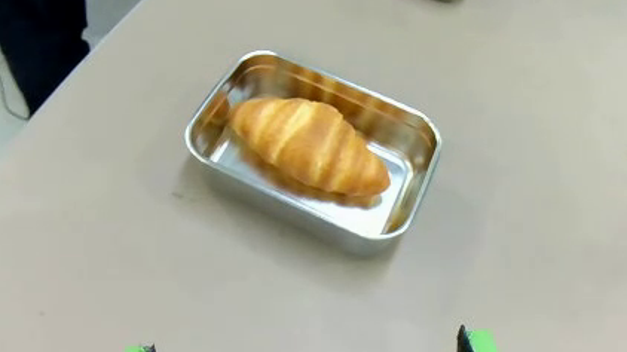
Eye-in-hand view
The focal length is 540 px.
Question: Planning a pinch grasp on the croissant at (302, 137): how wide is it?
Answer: around 0.069 meters

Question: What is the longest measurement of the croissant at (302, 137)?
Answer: around 0.141 meters

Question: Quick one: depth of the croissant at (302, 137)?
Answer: around 0.429 meters

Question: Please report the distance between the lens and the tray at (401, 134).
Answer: around 0.452 meters

